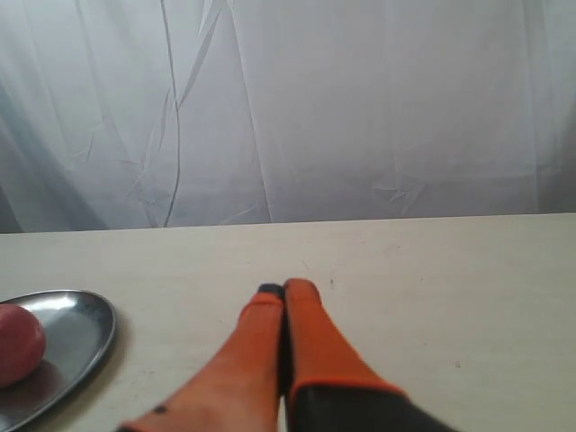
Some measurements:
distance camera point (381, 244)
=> around 60.5 cm
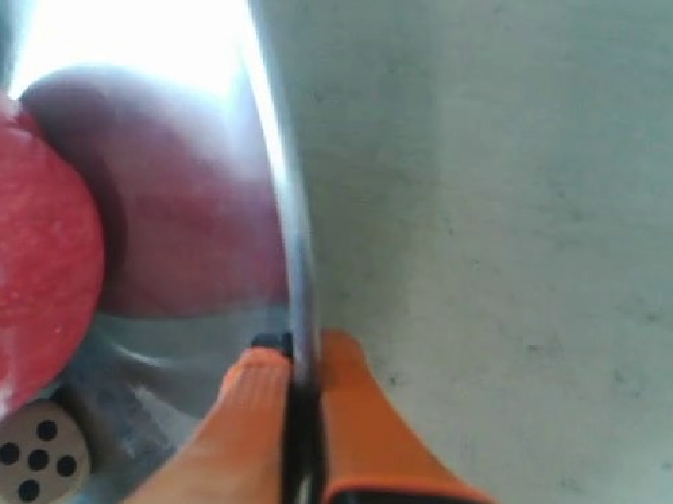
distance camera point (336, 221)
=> around 17.7 cm
